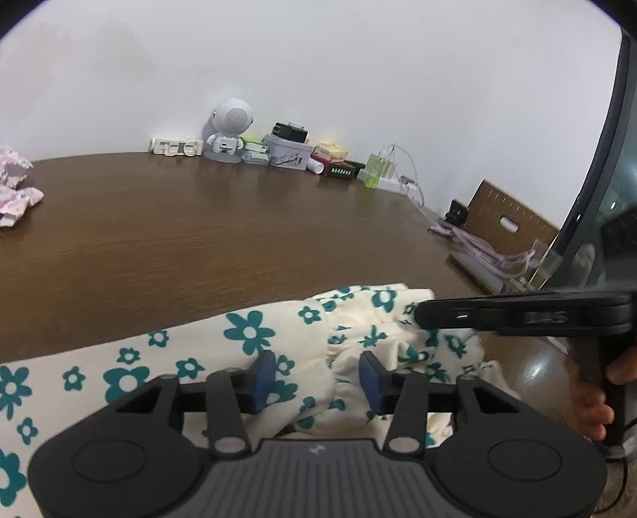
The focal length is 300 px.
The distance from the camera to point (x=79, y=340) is 0.133 meters.
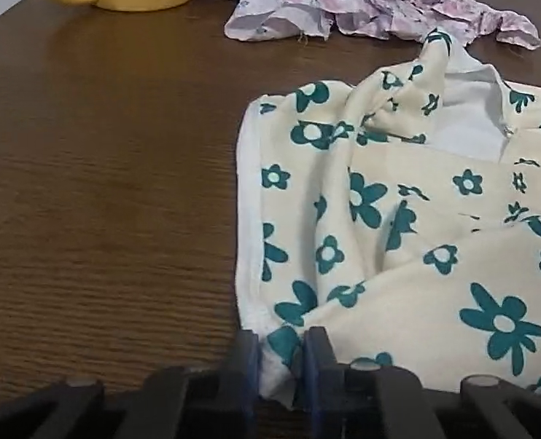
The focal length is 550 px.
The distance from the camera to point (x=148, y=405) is 0.085 meters.
